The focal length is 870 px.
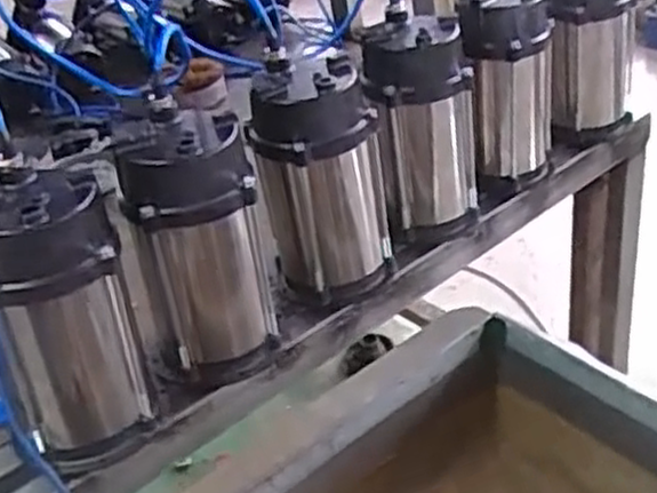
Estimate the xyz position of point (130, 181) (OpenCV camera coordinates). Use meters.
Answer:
(-0.171, -0.057, 0.774)

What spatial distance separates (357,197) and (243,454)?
278 mm

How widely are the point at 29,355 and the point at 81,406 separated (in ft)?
0.515

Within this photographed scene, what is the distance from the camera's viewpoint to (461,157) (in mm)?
986

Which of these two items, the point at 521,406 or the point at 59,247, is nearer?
the point at 59,247

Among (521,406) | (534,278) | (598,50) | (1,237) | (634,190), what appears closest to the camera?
(1,237)

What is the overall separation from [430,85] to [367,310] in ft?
0.857

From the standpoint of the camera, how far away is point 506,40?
998mm

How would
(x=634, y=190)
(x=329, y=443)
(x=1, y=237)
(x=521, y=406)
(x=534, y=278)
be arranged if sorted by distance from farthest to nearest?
(x=534, y=278) > (x=634, y=190) > (x=521, y=406) > (x=329, y=443) > (x=1, y=237)

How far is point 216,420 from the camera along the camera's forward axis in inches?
35.51

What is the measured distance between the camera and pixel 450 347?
2.933ft

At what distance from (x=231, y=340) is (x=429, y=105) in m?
0.340

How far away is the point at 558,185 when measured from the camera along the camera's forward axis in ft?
3.733

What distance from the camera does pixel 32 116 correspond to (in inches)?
60.00

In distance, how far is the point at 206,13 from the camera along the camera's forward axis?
1.645 meters

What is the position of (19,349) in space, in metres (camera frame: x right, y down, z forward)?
(-0.249, 0.083, 0.738)

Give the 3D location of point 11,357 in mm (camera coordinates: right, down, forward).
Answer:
(-263, 92, 759)

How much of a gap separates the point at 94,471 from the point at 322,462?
0.676 feet

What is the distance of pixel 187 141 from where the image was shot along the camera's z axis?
0.769m

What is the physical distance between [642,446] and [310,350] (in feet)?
1.172

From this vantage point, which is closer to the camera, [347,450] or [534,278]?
[347,450]

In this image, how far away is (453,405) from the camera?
934mm

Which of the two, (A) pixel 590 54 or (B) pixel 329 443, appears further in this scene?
(A) pixel 590 54
